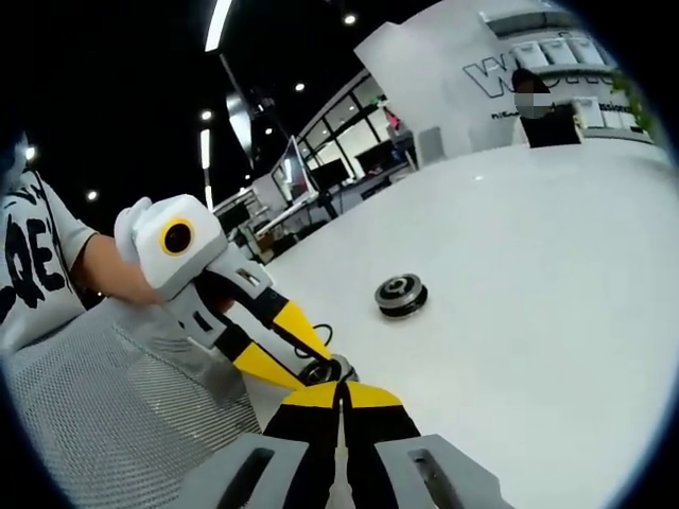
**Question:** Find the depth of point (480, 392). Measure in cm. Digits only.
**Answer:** 9.0

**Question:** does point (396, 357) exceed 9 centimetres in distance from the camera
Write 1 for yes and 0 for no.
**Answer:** 1

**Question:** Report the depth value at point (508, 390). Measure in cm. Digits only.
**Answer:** 8.0

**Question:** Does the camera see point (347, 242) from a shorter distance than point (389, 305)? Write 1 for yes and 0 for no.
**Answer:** 0

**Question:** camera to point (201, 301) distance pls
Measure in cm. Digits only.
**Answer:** 13.9

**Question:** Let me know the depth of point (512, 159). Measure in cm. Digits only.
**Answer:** 43.6

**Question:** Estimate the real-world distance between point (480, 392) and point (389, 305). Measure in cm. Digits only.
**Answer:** 9.6

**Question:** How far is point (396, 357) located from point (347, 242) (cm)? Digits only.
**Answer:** 32.0

